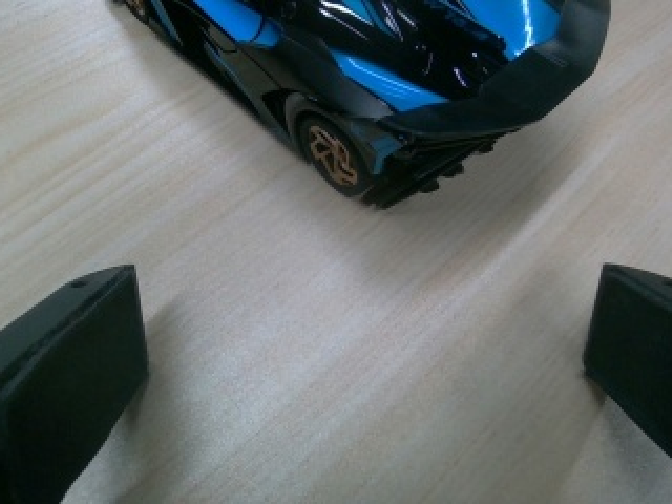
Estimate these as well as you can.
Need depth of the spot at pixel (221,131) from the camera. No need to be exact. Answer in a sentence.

That's 126 millimeters.

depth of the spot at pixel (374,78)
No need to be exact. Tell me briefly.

Estimated at 95 millimeters.

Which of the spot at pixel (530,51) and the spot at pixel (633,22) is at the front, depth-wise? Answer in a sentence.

The spot at pixel (530,51) is the nearer one.

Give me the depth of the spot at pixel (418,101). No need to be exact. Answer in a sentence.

The camera is 92 millimeters from the spot at pixel (418,101).

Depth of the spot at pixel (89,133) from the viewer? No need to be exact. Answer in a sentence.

I'd estimate 124 millimeters.

